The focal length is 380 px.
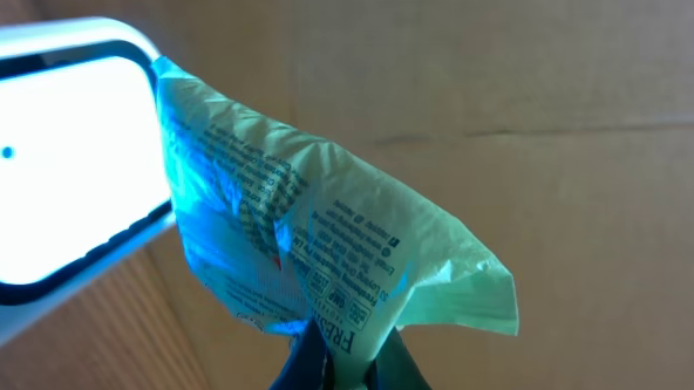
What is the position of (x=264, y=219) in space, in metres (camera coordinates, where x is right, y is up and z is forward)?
(-0.019, -0.006, 0.090)

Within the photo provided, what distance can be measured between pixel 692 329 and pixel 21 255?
1.293ft

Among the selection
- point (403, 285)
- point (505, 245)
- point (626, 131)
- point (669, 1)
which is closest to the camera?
point (403, 285)

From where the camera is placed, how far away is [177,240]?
295 millimetres

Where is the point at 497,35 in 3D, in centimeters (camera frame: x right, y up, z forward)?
(7.9, 8.4, 19.7)

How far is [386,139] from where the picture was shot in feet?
0.761

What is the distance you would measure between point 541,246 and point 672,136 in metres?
0.097

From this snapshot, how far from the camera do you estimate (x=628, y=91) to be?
0.661ft

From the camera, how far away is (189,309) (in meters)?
0.321

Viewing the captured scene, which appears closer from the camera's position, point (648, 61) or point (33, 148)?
point (33, 148)

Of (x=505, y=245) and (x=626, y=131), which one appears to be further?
(x=505, y=245)

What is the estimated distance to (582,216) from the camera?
24.1 centimetres

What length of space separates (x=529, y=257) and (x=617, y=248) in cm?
5.5

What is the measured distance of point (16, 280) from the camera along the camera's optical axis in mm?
119

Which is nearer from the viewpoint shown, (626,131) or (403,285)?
(403,285)

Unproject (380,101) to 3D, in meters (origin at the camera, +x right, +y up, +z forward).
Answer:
(0.020, 0.055, 0.221)

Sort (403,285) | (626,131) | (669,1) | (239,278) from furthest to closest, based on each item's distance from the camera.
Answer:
(626,131)
(669,1)
(239,278)
(403,285)

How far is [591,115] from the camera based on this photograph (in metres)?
0.210

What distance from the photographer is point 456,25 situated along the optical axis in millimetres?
197

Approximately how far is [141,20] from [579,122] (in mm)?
253

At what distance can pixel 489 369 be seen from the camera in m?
0.320

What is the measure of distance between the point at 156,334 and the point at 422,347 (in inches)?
8.16

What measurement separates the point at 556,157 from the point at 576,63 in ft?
0.178
